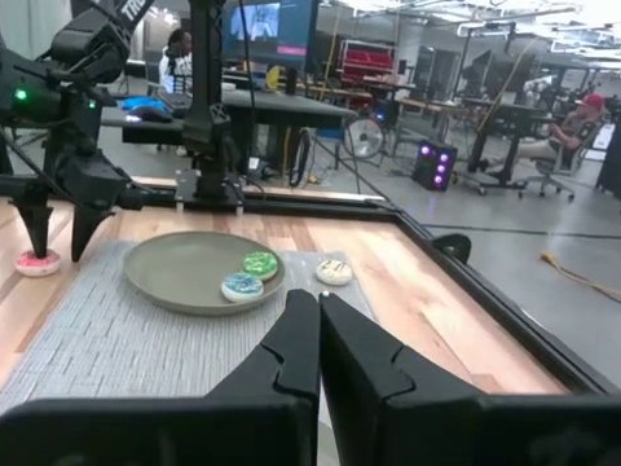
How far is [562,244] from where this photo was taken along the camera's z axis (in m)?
3.777

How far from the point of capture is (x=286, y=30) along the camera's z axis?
1228 millimetres

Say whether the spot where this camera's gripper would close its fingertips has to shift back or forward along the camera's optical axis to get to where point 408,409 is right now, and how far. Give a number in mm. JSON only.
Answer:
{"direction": "back", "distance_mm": 56}

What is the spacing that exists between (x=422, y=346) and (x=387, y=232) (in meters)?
0.343

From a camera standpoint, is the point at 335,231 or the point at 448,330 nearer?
the point at 448,330

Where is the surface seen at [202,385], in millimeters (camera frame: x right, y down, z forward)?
(-95, 133, 359)

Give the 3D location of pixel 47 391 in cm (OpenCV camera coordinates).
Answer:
(-21.2, 12.8, 31.9)

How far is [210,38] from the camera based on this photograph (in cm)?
62.4

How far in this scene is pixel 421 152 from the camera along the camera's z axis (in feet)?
15.205

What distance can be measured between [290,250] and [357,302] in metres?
0.155

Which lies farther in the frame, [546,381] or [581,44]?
[581,44]

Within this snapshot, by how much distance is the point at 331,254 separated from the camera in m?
0.664

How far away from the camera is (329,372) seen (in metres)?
0.088

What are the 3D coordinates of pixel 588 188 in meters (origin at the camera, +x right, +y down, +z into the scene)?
(3.341, -0.540, 5.327)

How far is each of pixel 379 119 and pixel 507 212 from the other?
1.630 meters

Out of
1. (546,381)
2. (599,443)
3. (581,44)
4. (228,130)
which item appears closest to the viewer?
(599,443)

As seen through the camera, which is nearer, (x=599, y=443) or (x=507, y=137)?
(x=599, y=443)

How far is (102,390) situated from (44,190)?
247 mm

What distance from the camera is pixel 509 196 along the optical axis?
16.425ft

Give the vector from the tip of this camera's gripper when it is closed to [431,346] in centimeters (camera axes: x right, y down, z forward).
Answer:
(13.1, 10.7, 36.7)

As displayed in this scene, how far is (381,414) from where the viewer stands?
6.1 cm

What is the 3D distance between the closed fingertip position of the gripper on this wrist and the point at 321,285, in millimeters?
457

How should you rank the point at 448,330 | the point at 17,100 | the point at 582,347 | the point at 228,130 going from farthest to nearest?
the point at 582,347 > the point at 228,130 > the point at 448,330 > the point at 17,100

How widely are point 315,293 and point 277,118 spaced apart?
0.879 meters

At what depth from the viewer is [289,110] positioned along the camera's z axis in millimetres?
1302

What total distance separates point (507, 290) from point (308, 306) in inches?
118.25

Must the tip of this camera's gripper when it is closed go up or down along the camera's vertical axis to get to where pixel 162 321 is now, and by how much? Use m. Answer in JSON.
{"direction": "down", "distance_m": 0.075}
